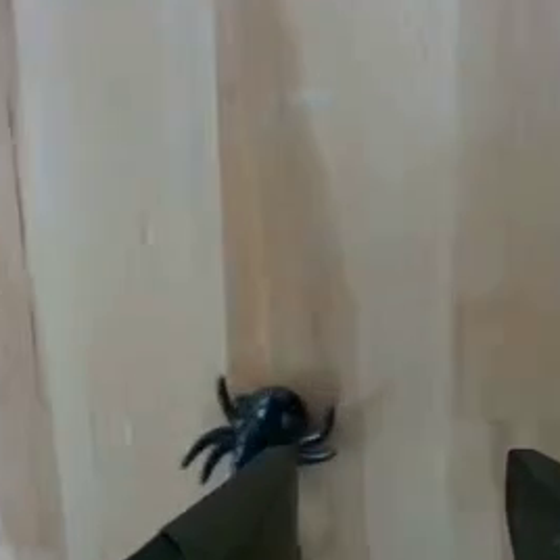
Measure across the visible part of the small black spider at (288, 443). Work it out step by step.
True size ≈ 2.7 cm
Endpoints: (211, 430), (332, 451)
Size in the image = √((332 − 211)² + (451 − 430)²) = 123 px
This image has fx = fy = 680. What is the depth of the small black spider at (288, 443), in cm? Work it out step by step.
Distance from the camera = focal length × true size ÷ size in the image = 680 × 2.7 ÷ 123 = 14.9 cm
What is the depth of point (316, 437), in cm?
14.2
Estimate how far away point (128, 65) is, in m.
0.134
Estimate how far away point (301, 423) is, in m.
0.142
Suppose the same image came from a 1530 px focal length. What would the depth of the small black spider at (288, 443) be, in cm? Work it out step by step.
Distance from the camera = focal length × true size ÷ size in the image = 1530 × 2.7 ÷ 123 = 33.6 cm
